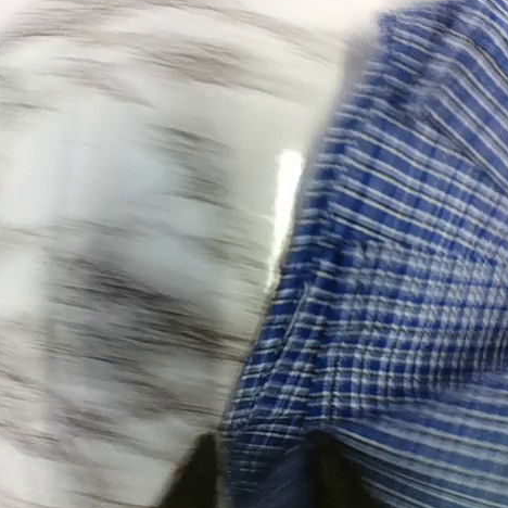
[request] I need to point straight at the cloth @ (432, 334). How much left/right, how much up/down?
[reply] 44 mm to the right; 32 mm up
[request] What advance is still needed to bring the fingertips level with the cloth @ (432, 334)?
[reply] about 10 mm
